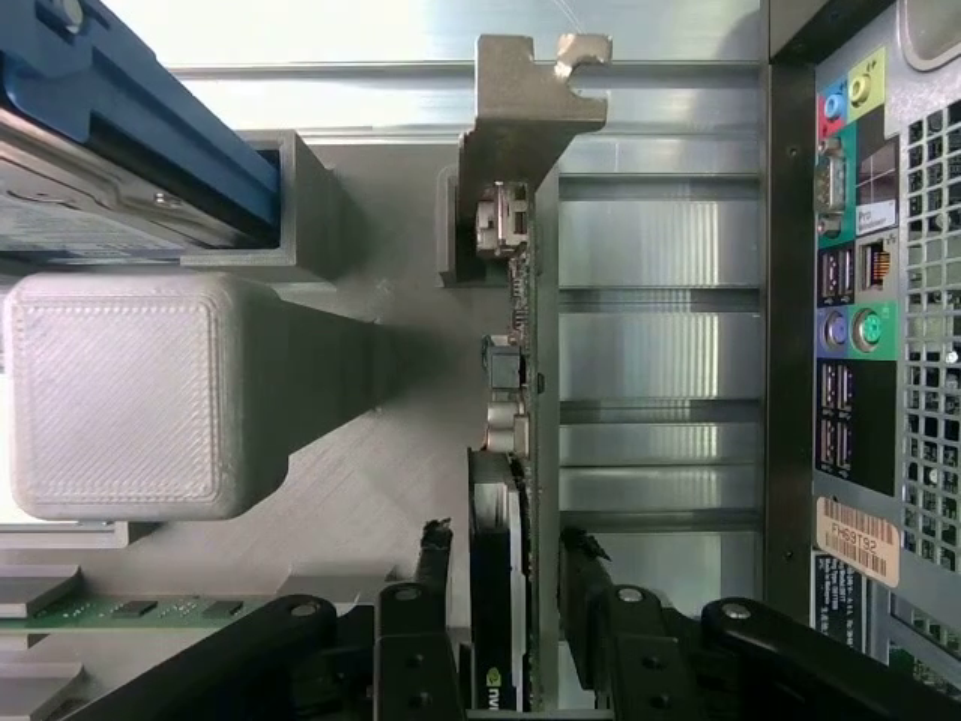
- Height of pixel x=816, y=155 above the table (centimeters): 2.1
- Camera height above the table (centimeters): 20.8
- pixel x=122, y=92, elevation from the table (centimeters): 10.9
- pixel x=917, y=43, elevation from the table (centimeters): 6.1
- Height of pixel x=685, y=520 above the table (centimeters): 0.0
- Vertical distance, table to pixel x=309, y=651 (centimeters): 11.8
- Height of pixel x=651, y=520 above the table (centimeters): 0.0
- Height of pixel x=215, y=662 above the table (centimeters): 12.7
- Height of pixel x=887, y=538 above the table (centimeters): 5.5
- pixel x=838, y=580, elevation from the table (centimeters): 2.1
